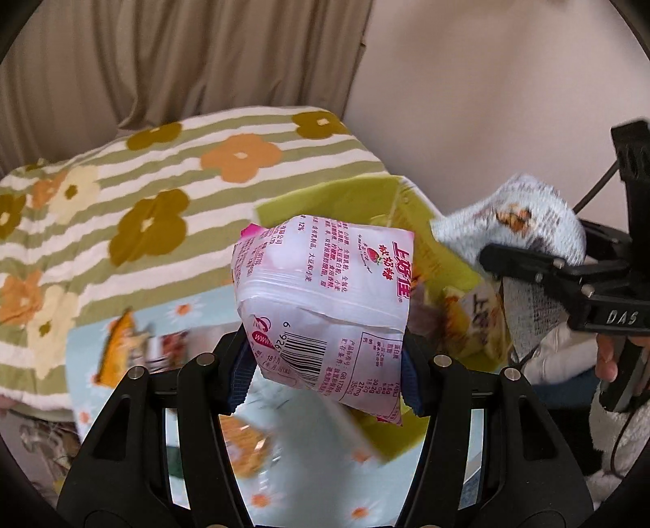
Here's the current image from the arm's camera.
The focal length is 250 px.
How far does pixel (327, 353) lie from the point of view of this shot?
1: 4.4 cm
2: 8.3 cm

2

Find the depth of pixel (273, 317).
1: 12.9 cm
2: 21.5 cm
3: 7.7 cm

3

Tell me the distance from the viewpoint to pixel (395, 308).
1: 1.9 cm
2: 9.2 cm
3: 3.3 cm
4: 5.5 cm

2

